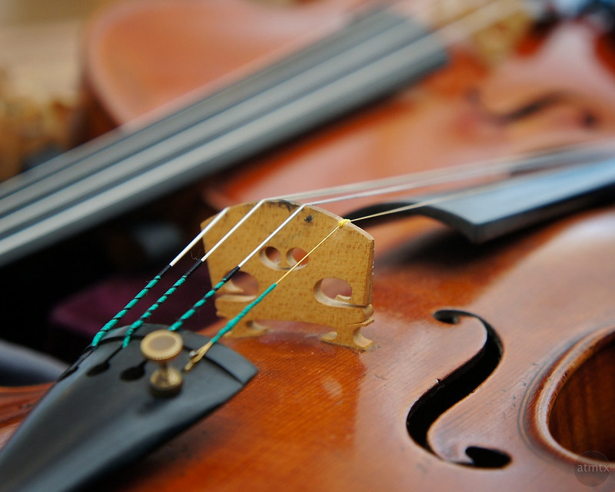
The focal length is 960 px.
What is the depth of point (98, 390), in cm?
17.8
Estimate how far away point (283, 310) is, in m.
0.208
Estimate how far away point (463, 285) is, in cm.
23.8
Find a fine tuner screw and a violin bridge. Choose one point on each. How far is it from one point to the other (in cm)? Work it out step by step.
Fine tuner screw: at (162, 356), depth ≈ 17.2 cm
Violin bridge: at (307, 284), depth ≈ 20.3 cm
Offset in the image plane ≈ 2.8 cm
Depth offset = 20.3 − 17.2 = 3.1 cm
Straight-line distance = √(offset in the image plane² + depth offset²) = √(2.8² + 3.1²) = 4.2 cm
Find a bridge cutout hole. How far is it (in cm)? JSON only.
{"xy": [333, 290], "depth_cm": 23.2}
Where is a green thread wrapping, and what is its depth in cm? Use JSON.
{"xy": [125, 310], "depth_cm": 19.2}
